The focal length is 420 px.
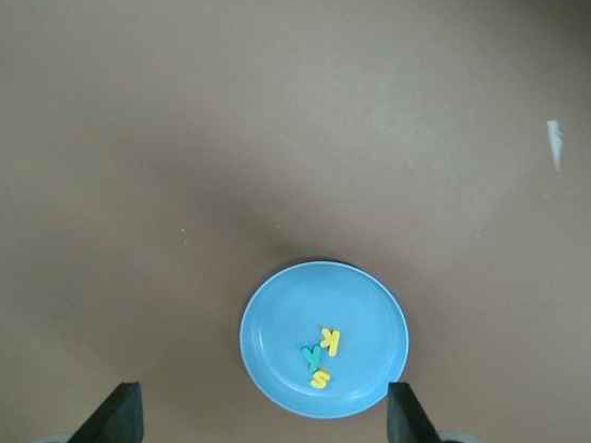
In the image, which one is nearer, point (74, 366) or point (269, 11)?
point (269, 11)

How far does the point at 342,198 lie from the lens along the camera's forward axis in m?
0.48

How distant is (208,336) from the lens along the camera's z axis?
0.52 m

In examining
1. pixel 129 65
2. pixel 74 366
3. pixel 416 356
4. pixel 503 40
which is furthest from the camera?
pixel 74 366

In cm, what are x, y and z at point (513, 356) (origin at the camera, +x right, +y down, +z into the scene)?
(26.2, 16.2, 49.5)

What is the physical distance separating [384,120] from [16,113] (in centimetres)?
42.9

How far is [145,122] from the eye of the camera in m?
0.48

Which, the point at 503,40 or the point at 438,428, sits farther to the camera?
the point at 438,428

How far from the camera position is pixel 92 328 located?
0.53 m

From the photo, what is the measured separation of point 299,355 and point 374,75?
1.104 ft

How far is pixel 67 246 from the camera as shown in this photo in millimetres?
513

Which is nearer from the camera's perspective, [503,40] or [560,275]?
[503,40]

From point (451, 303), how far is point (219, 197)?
30.1cm

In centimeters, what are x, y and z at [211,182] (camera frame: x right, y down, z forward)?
(-9.8, -4.6, 48.7)

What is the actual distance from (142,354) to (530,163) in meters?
0.52

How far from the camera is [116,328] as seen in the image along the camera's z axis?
0.53m

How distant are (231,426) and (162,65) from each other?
0.46 metres

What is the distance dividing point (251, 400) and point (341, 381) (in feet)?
0.39

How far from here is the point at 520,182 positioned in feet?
1.52

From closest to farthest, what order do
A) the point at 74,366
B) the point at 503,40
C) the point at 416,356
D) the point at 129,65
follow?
the point at 503,40 < the point at 129,65 < the point at 416,356 < the point at 74,366

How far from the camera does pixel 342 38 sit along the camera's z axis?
451mm

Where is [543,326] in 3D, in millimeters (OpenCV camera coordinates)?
(292, 124, 486)

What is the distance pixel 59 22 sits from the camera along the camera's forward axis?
470 mm
